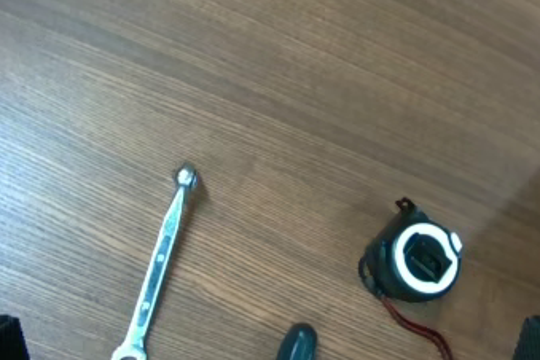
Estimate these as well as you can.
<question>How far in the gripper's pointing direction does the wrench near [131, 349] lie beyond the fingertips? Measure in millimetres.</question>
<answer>152</answer>
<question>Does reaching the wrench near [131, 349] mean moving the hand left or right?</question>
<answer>left</answer>
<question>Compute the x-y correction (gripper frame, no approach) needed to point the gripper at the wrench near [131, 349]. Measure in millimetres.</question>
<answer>84 left / 163 down</answer>
